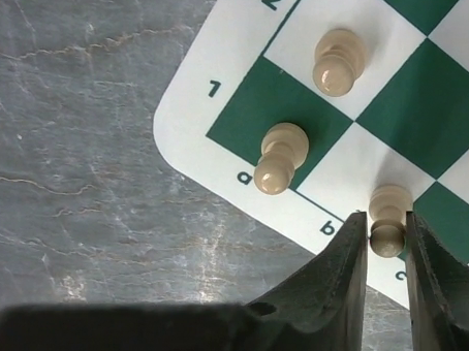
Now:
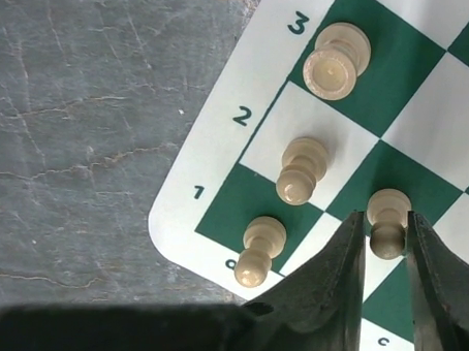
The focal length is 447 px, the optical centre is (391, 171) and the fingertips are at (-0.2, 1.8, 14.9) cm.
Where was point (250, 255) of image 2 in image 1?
[272, 159]
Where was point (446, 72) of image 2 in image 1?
out of view
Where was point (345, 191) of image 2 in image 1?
[381, 98]
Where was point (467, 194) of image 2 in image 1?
out of view
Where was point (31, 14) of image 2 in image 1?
out of view
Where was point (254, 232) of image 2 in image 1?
[276, 137]
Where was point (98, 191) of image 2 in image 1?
[97, 80]
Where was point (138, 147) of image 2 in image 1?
[147, 27]
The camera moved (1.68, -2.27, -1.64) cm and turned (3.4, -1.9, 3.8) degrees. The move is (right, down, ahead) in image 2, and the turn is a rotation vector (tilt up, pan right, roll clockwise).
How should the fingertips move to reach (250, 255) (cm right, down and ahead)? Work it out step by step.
Same point in image 1: (272, 159)
Lens distortion: small
With the camera's turn undone = (272, 159) rotated by (-3.4, 1.9, -3.8) degrees = (288, 193)
Shift in y = 193 - 255 = -62 px
Pixels from centre = 193 - 171 = 22 px
Depth = (focal length * move down - pixels from centre * move ahead) / shift = (447 * (-2.27) - 22 * (-1.64)) / (-62) = (-1014.69 - (-36.08)) / (-62) = -978.61 / (-62) = 15.8 cm
Right of the camera = (x - centre x) * depth / focal length = (250 - 391) * 15.8 / 447 = -5.0 cm
Down from the camera = (y - centre y) * depth / focal length = (255 - 171) * 15.8 / 447 = 3.0 cm
From the fingertips = (right, down, depth) - fingertips = (-5.0, 3.0, 15.8) - (-0.2, 1.8, 14.9) = (-4.8, 1.2, 0.9) cm
Between the fingers? maybe
